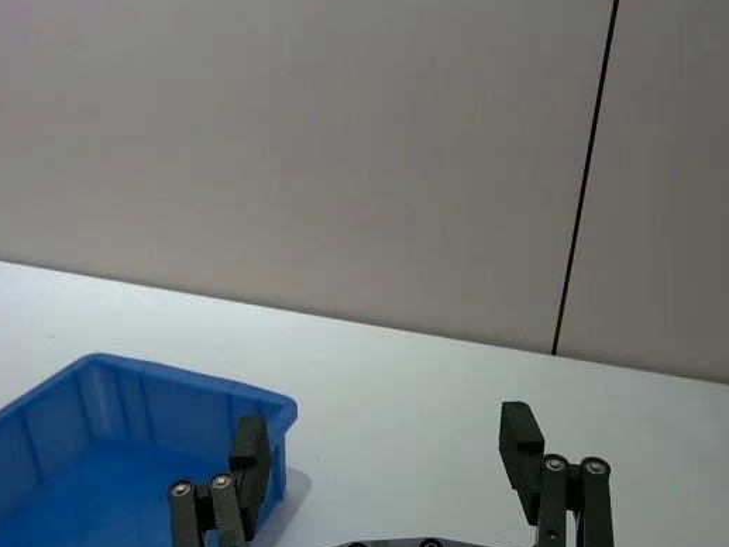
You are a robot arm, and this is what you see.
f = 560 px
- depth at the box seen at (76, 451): 41 cm
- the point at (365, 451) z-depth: 43 cm
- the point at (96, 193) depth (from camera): 67 cm
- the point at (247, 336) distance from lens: 59 cm
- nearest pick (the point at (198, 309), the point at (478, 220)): The point at (478, 220)
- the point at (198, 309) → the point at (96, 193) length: 20 cm
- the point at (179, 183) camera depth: 63 cm
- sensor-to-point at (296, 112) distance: 56 cm
